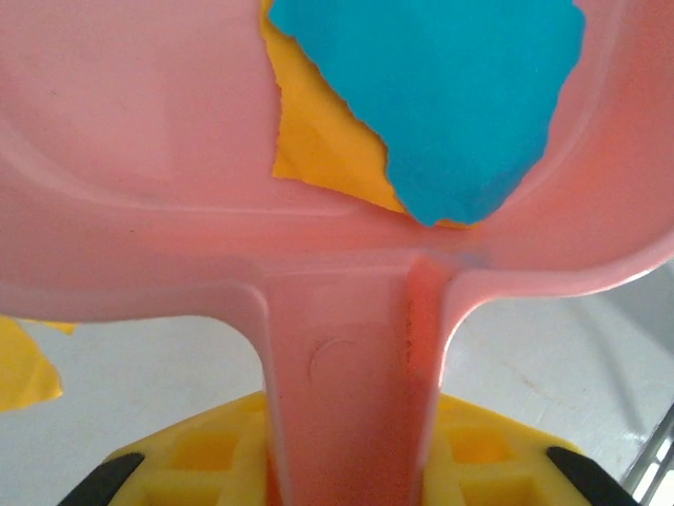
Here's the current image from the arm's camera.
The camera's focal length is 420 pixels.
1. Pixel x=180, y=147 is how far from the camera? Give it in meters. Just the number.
0.081
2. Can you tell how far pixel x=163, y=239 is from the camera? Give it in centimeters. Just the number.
7.3
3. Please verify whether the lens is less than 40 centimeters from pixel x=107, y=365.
yep
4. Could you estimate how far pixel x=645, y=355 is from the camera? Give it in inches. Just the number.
14.1
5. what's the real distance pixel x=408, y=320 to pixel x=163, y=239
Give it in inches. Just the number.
1.7
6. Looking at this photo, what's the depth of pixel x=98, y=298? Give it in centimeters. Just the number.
5.2
